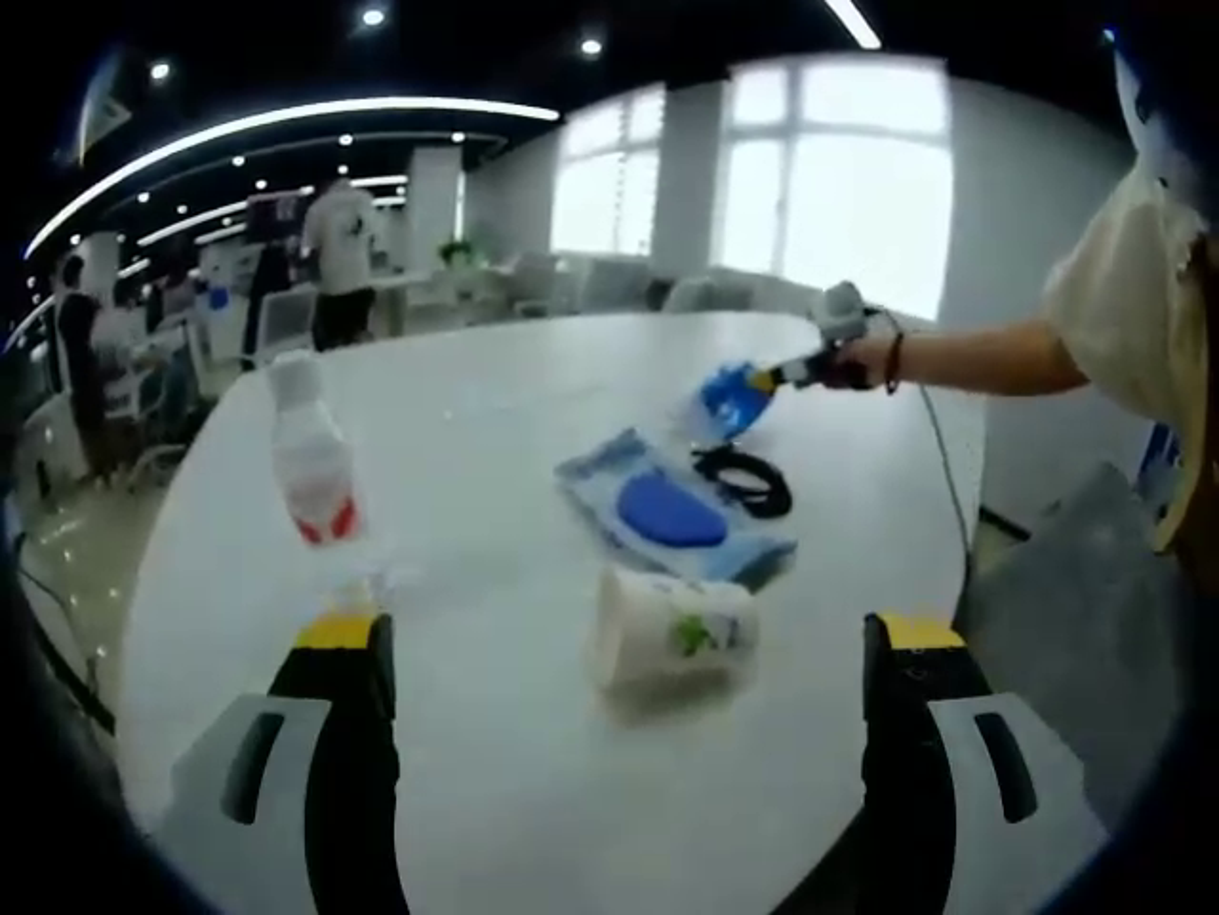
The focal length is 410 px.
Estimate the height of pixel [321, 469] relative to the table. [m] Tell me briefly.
It's 0.110 m up.
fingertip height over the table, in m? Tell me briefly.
The drop is 0.117 m.
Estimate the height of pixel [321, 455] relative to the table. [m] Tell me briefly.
It's 0.118 m up.
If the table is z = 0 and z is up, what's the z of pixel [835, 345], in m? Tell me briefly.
It's 0.146 m up.
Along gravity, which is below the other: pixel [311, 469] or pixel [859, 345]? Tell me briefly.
It's pixel [311, 469].
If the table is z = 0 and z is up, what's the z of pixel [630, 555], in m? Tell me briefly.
It's 0.000 m up.
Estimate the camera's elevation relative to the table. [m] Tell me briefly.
The camera is at 0.219 m.
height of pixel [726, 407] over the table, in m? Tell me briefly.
Its height is 0.042 m.
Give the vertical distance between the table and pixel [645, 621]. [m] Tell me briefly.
It's 0.060 m up.
